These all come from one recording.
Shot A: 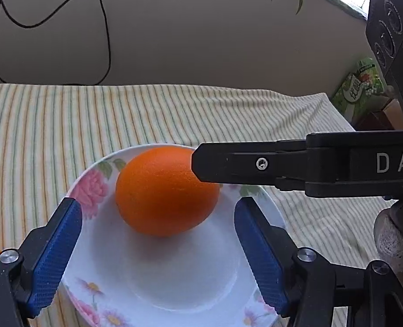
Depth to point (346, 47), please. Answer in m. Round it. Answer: 0.67
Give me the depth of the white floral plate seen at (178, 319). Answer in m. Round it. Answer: 0.16
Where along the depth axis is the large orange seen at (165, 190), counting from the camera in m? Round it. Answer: 0.17
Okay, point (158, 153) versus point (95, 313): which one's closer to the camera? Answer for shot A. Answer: point (95, 313)
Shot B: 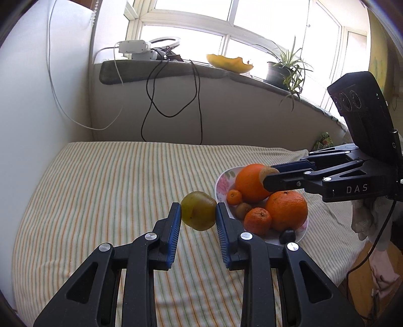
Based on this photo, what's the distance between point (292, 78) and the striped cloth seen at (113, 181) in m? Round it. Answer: 0.65
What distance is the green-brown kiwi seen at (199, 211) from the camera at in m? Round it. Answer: 0.11
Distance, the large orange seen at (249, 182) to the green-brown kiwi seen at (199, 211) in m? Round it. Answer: 0.14
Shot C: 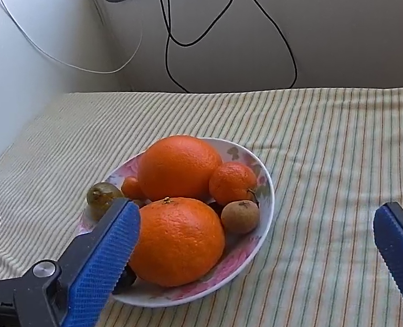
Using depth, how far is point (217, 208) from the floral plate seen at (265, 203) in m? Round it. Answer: 0.04
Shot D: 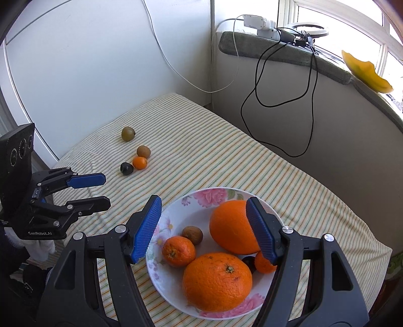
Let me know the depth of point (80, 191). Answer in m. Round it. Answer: 0.23
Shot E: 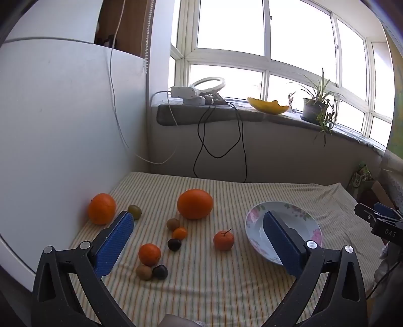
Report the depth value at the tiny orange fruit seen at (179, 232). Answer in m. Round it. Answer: 0.27
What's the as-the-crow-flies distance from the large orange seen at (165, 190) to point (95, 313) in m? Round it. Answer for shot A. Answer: 0.09
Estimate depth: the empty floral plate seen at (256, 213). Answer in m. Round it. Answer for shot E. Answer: 0.30
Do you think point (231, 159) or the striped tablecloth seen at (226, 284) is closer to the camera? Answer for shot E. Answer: striped tablecloth seen at (226, 284)
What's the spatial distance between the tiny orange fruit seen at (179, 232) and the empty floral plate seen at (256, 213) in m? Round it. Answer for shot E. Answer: 0.16
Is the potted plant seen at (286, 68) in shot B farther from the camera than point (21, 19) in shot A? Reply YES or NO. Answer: YES
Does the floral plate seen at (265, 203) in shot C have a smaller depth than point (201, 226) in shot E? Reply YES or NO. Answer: YES
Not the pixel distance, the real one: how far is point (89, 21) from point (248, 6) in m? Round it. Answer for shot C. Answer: 0.37
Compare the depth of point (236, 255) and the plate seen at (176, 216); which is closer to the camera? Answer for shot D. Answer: point (236, 255)
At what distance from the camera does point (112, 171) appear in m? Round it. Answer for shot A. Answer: 0.21
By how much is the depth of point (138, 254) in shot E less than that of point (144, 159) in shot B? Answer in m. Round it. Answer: 0.07
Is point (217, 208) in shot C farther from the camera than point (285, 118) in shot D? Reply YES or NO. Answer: NO
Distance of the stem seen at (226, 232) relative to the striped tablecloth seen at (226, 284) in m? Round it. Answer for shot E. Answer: 0.09
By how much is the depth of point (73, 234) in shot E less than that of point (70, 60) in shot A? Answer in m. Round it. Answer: 0.21
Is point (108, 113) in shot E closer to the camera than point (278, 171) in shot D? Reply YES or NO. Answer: NO
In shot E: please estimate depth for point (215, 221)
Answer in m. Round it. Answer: 0.32
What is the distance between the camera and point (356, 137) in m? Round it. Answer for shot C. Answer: 0.29
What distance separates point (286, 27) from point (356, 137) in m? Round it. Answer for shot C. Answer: 0.30
